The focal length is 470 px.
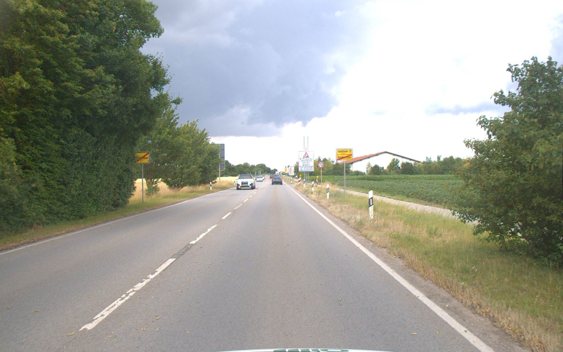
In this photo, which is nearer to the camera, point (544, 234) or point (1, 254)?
point (544, 234)

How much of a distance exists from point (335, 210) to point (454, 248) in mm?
10313

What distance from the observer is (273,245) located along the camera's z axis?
411 inches

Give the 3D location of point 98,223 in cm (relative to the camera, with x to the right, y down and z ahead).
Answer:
(-649, 167, 1637)

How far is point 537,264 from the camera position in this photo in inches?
283

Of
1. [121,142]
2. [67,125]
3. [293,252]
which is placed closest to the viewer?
[293,252]

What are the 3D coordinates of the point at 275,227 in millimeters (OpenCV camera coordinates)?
(-318, 1552, 14299)

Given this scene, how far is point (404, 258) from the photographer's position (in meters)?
8.61

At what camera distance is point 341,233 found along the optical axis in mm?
12855

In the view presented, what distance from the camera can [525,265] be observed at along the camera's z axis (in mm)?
7523

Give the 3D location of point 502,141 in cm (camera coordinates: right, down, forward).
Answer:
(335, -46, 733)

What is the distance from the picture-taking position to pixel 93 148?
18132 mm

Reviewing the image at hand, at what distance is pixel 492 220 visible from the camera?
8.91m

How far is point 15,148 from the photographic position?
12725 mm

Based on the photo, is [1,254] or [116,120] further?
[116,120]

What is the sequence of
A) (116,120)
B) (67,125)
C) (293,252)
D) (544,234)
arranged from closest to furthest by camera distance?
(544,234) < (293,252) < (67,125) < (116,120)

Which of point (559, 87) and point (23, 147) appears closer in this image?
point (559, 87)

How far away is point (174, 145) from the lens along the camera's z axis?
111 ft

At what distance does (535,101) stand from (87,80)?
1391 centimetres

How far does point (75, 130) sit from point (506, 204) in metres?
13.5

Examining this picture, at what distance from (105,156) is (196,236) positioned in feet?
31.7

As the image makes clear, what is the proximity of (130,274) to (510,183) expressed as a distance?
19.5 ft

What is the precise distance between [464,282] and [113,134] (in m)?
17.0
